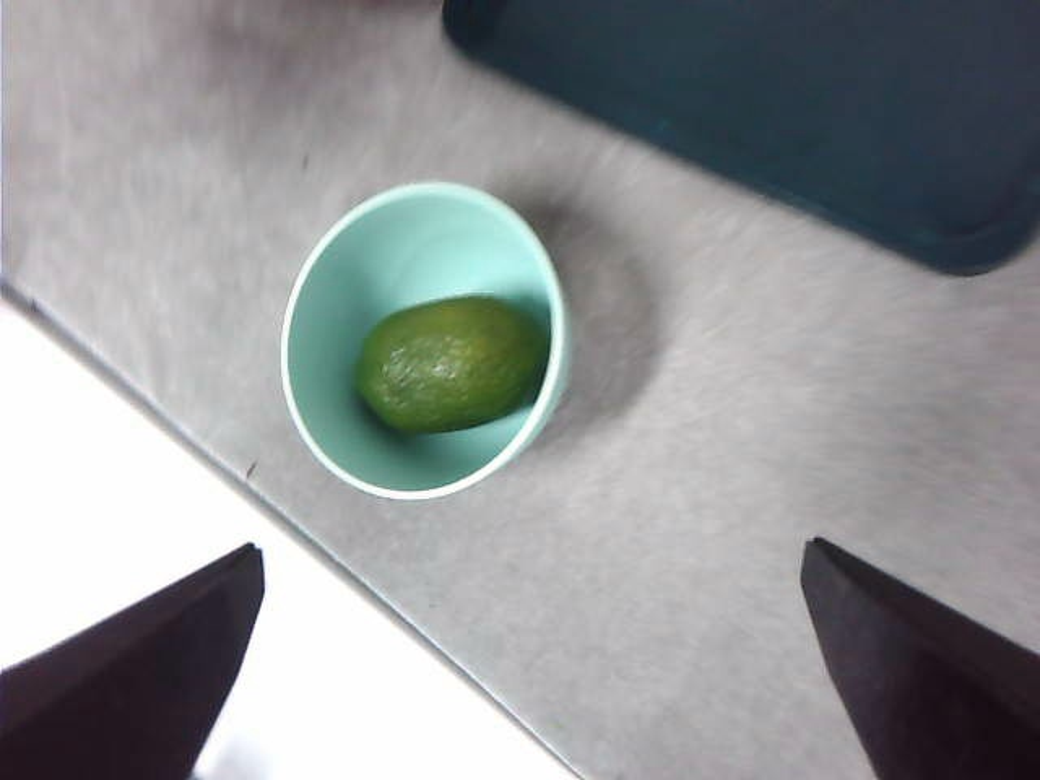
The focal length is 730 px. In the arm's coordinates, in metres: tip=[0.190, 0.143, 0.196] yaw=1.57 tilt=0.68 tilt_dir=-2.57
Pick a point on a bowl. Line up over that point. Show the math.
Bowl: pixel (363, 273)
Spot straight below the gripper: (715, 546)
Offset right in the image: about -0.141 m
Offset up in the image: about 0.114 m
Image right, in the arm's axes = (cos(yaw), sin(yaw)) = (cos(1.57), sin(1.57)) = (0.001, 1.000)
Image up, in the arm's axes = (-sin(yaw), cos(yaw)) = (-1.000, 0.001)
Move = offset right * image right + offset up * image up = -0.141 * (0.001, 1.000) + 0.114 * (-1.000, 0.001) = (-0.114, -0.141) m
Goal = tip + move = (0.190, 0.143) + (-0.114, -0.141) = (0.076, 0.002) m
Length of the move = sqrt((-0.114)^2 + (-0.141)^2) = 0.181 m
Already lined up (within 0.02 m)? 0.181 >= 0.02, so no
